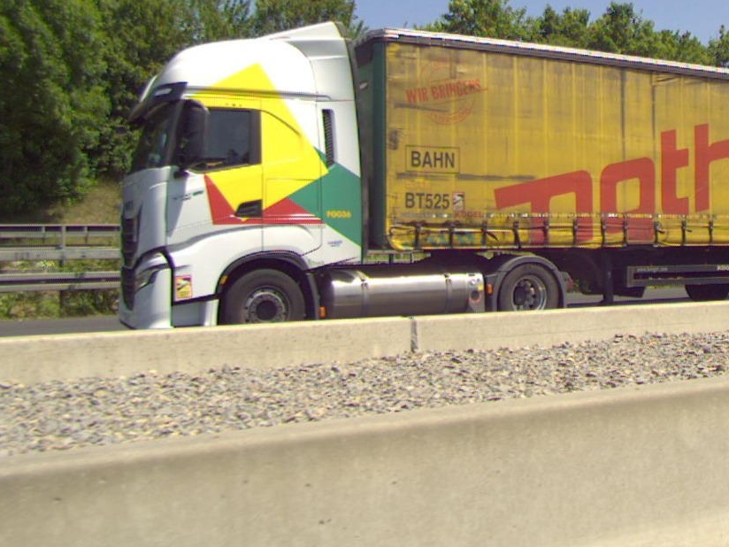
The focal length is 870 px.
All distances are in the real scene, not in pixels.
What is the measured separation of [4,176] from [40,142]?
1967 millimetres

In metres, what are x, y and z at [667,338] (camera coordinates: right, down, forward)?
(2.00, 0.43, 5.56)

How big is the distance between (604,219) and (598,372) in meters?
8.97

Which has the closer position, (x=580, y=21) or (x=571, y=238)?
(x=571, y=238)

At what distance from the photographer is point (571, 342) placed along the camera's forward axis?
5694mm

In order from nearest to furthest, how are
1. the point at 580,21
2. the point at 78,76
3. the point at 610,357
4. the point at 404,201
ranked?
1. the point at 610,357
2. the point at 404,201
3. the point at 78,76
4. the point at 580,21

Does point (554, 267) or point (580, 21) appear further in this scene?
point (580, 21)

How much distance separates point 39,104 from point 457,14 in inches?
943

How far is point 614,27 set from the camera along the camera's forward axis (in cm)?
5082

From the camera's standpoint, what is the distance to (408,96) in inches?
462

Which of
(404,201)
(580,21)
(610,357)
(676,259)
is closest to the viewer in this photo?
(610,357)

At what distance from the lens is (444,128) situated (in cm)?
1182

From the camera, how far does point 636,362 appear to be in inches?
185

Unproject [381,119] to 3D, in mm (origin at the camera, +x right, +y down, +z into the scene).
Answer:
(253, -1961, 11552)

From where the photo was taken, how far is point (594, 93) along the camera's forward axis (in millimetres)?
12571

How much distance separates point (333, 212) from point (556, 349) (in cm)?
638

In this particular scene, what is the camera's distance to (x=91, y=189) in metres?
38.8

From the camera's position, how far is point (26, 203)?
122 ft

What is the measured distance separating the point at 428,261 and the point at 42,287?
1040 centimetres

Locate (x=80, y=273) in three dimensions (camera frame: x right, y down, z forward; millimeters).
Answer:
(-5120, -42, 17244)

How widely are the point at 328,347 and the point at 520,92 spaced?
786 cm

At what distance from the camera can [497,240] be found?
12.1 m

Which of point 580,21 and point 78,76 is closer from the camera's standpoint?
point 78,76
